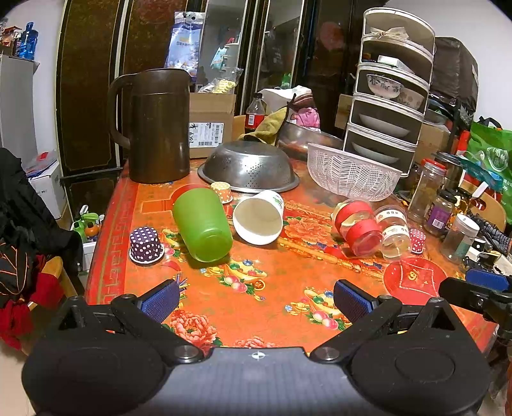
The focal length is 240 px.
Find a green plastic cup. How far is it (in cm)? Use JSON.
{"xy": [202, 224], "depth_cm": 27.1}
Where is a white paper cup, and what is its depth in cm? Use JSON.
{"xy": [259, 218], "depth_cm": 32.4}
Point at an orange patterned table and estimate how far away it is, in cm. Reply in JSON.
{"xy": [262, 288], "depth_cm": 27.4}
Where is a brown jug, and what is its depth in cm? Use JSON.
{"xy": [157, 128], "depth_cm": 43.8}
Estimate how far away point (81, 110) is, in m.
0.751
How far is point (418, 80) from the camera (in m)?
0.429
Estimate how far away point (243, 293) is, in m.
0.265
